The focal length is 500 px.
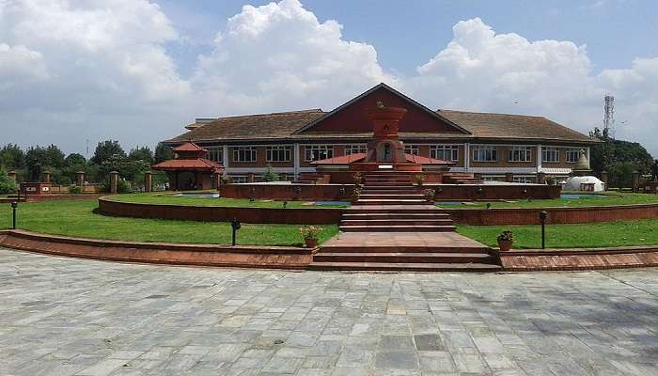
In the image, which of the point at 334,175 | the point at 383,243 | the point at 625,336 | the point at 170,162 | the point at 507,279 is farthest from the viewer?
the point at 170,162

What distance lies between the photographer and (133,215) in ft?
69.0

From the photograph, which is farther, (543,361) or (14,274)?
(14,274)

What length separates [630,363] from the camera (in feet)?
19.3

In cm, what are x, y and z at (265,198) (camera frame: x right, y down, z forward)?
(-309, 53, 2422)

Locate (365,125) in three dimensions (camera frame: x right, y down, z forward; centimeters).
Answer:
(375, -648, 5159)

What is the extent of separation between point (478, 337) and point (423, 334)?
0.74m

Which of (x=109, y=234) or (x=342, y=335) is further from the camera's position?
(x=109, y=234)

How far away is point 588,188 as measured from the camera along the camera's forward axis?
37.4 m

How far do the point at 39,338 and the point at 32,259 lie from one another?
7.89 m

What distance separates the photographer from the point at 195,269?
40.1 ft

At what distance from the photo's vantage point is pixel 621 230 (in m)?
16.3

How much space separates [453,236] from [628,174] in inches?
1964

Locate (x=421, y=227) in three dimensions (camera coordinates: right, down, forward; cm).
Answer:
(304, 131, 1636)

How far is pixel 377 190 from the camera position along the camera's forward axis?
2208cm

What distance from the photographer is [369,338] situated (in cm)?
679

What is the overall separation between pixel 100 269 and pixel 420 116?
4285 centimetres

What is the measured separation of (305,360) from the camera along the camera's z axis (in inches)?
236

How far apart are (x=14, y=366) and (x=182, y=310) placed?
2.76m

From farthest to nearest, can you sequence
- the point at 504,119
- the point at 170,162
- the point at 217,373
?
the point at 504,119 → the point at 170,162 → the point at 217,373

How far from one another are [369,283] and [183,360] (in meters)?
5.18

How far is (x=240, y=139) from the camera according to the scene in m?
52.7

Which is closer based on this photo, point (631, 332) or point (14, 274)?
point (631, 332)
